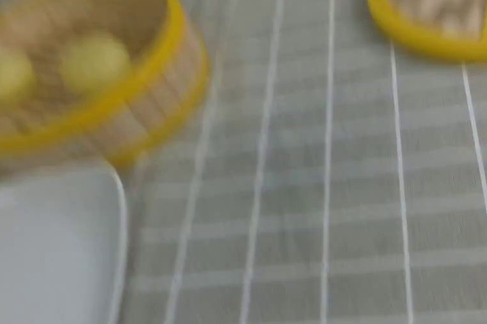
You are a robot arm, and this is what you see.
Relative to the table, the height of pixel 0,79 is 6 cm.
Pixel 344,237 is 0 cm above the table.
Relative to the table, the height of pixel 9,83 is 6 cm.
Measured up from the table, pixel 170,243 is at 0 cm.
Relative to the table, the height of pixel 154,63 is 6 cm.
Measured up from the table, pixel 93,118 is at 6 cm.
